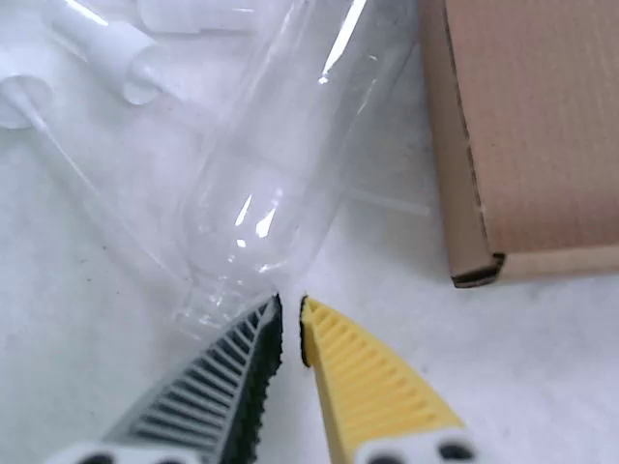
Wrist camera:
- Say whether the spot at 295,313 is located less than 7 cm from the camera that shot this.
- no
- Where along the depth axis is the spot at 44,370, counting from the camera? No need to be exact.
- roughly 15 cm
- Depth to the spot at 35,344, please. No need to be exact.
- roughly 15 cm
- distance camera the spot at 403,416
No need to be exact.
- roughly 9 cm
